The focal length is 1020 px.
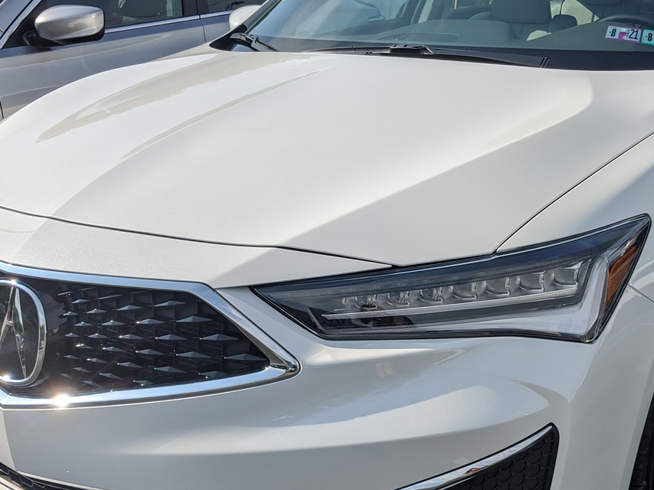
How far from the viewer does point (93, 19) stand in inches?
173

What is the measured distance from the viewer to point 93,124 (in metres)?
2.65

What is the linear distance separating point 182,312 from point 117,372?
180 millimetres

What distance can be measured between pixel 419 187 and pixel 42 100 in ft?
4.74

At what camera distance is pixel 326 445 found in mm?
1805

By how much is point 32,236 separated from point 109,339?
0.30 m

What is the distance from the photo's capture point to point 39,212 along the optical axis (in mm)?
2157

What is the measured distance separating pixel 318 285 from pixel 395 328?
0.16 m

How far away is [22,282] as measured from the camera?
201 cm

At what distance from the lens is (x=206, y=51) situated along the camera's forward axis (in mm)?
3518

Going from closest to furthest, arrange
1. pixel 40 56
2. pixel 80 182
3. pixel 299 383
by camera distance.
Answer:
pixel 299 383
pixel 80 182
pixel 40 56

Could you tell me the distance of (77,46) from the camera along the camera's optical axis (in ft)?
15.6

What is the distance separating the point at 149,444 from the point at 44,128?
1132 millimetres

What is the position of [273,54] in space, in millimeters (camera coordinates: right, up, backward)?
(-166, 590, -3235)

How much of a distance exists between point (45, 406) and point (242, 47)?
1.82 meters

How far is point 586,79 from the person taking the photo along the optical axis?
261cm

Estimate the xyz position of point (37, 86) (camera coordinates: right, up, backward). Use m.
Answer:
(-1.25, 0.68, -4.52)

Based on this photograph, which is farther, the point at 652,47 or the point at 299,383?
the point at 652,47

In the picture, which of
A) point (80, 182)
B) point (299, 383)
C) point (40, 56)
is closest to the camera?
point (299, 383)

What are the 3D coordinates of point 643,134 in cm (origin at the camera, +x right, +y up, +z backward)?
(71, 25, -228)

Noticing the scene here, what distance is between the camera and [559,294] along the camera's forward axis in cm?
190

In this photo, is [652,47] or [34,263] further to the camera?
[652,47]

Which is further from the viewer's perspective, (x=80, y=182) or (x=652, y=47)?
(x=652, y=47)
